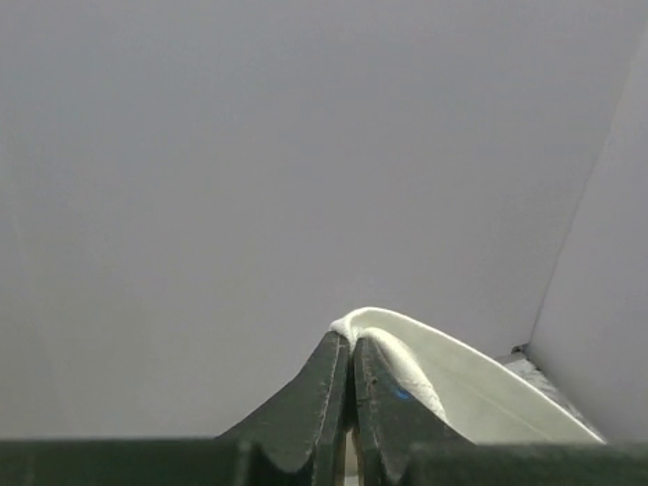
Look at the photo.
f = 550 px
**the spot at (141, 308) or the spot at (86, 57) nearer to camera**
the spot at (86, 57)

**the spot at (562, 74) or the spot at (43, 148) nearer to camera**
the spot at (43, 148)

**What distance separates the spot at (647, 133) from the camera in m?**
0.781 metres

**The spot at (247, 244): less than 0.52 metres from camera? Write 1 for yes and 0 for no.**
0

